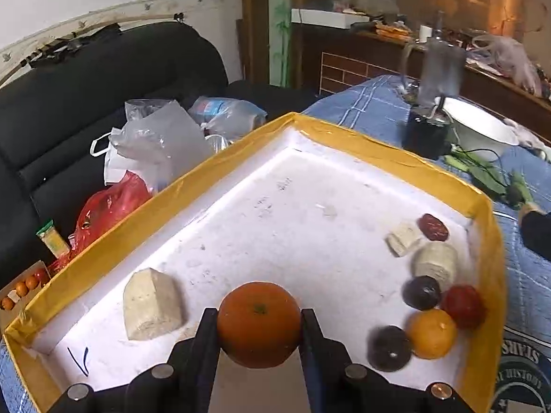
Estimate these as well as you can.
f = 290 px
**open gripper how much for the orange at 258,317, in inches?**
approximately 1.2in

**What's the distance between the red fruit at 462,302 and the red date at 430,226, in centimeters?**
approximately 8.2cm

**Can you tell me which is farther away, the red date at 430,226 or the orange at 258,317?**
the red date

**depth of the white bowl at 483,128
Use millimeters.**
approximately 345mm

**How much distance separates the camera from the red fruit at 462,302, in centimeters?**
approximately 15.6cm

